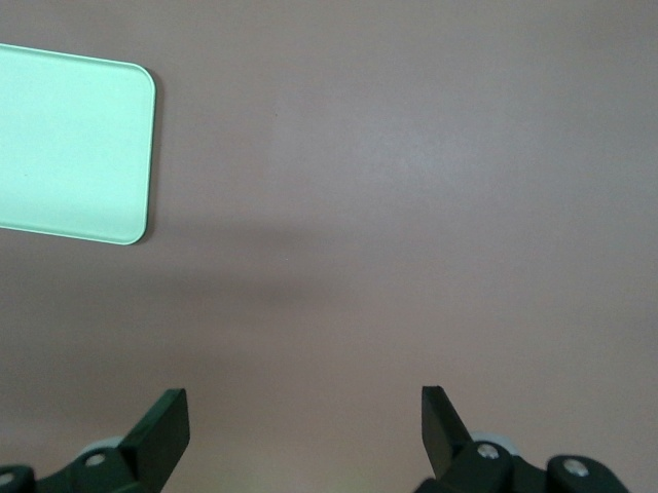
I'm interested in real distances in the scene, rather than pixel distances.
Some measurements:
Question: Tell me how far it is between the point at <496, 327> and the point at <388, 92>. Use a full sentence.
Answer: The point at <496, 327> and the point at <388, 92> are 39.3 cm apart.

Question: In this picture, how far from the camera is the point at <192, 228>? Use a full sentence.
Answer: The distance between the lens and the point at <192, 228> is 60.8 cm.

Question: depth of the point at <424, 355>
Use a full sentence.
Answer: The range from the camera to the point at <424, 355> is 63.1 cm.

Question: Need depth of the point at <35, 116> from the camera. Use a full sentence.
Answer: The camera's distance to the point at <35, 116> comes out to 58.4 cm.

